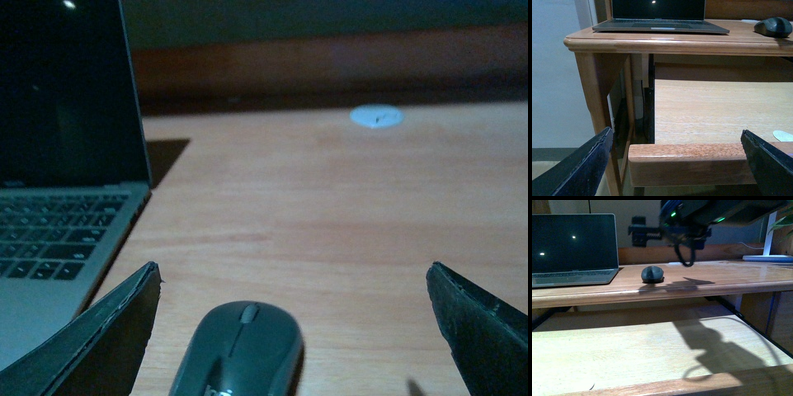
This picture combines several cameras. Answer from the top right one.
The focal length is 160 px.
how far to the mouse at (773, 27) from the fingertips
About 0.396 m.
